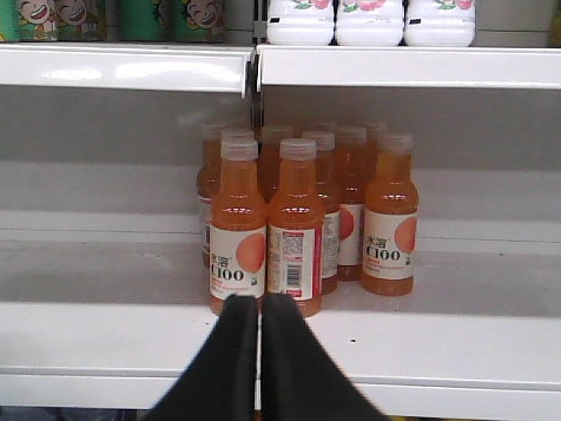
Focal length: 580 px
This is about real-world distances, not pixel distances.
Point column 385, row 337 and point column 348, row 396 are 56.2 cm apart.
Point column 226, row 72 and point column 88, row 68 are 10.9 cm apart.
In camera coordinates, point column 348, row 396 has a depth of 8.1 cm.
